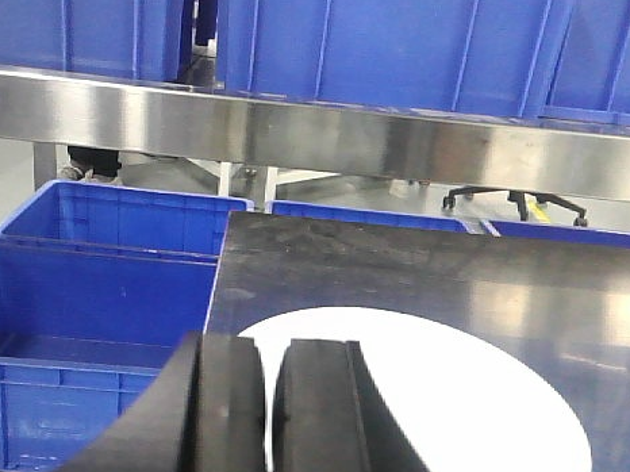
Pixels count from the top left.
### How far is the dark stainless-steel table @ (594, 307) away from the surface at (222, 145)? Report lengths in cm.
~32.5 centimeters

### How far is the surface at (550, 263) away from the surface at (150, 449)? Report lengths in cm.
~58.1 centimeters

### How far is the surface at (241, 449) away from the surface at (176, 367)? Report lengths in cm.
~1.9 centimeters

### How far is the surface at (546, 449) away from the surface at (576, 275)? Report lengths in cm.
~28.2 centimeters

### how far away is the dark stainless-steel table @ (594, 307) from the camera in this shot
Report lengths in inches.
Estimated at 21.4 inches.

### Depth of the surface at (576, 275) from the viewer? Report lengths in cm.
Depth: 59.7 centimeters.

